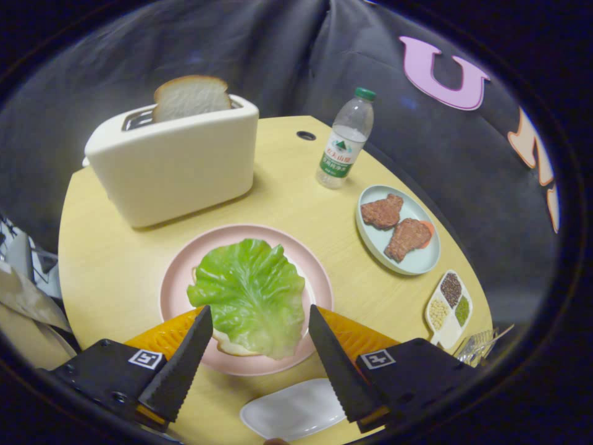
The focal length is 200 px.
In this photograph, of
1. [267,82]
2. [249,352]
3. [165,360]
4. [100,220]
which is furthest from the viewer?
[267,82]

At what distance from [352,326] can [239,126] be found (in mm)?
247

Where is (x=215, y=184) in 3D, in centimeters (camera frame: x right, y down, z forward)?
(-11.2, -6.3, 26.5)

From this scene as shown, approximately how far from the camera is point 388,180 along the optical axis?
47.2 cm

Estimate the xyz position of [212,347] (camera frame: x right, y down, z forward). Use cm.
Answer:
(-8.6, 15.6, 16.7)

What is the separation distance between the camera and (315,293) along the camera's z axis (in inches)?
9.27

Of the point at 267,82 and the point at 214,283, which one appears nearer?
the point at 214,283

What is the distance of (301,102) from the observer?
644 mm

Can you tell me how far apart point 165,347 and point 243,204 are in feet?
0.900

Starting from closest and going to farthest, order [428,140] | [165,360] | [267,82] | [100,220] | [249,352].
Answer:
[165,360], [249,352], [100,220], [428,140], [267,82]

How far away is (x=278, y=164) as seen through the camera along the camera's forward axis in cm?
40.5

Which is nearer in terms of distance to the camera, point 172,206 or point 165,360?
point 165,360

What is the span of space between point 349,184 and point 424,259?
230mm

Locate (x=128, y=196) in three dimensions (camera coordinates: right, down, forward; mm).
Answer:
(-206, -41, 185)

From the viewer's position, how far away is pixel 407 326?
0.801 ft

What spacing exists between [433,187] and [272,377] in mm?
629

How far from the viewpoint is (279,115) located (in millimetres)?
660

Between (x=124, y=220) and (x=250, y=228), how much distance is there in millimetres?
219

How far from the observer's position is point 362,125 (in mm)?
261

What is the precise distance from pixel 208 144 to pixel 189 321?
0.209 m

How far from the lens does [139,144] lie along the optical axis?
0.482 feet

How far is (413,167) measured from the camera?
20.48 inches

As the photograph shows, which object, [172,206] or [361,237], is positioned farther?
[361,237]
